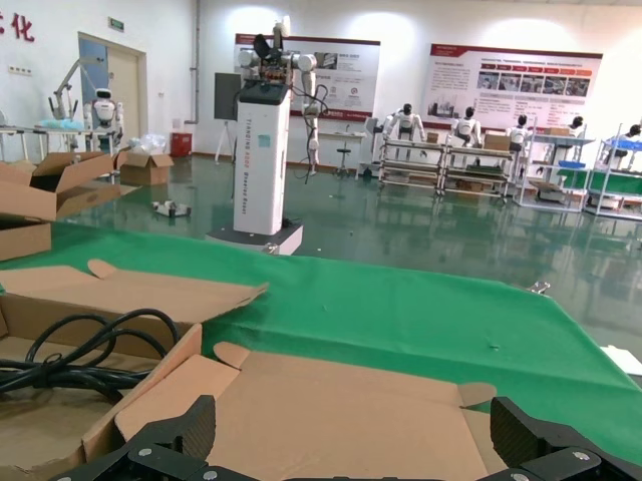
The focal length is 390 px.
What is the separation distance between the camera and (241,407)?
1.150ft

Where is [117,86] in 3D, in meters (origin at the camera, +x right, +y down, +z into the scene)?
(-3.040, -2.318, 5.766)

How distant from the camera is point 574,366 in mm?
506

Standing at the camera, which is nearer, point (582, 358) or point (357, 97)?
point (582, 358)

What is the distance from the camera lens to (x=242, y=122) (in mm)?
2451

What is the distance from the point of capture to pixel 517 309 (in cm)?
65.3

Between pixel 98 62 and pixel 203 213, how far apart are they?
3.112 meters

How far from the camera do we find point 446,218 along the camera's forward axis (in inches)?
192.33

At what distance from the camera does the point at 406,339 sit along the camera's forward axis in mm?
535

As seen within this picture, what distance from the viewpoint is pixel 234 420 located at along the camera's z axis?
327 millimetres

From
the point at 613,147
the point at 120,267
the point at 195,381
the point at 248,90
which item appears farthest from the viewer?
the point at 613,147

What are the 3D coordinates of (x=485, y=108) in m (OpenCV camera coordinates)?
(2.655, -2.205, 6.409)

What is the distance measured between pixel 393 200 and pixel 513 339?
5091mm

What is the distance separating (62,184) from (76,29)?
5.673 m

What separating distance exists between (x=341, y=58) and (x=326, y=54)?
10.41 inches

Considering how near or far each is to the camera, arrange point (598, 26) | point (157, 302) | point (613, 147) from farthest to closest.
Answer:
point (598, 26) > point (613, 147) > point (157, 302)

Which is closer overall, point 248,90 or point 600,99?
point 248,90

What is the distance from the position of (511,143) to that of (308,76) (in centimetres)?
477.5

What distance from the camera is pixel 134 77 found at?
604.1cm

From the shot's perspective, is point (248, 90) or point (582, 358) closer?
point (582, 358)

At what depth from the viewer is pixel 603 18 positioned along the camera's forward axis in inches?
229.44

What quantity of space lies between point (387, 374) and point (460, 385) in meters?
0.085

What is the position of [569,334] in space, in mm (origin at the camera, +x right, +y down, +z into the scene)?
(371, 138, 587)
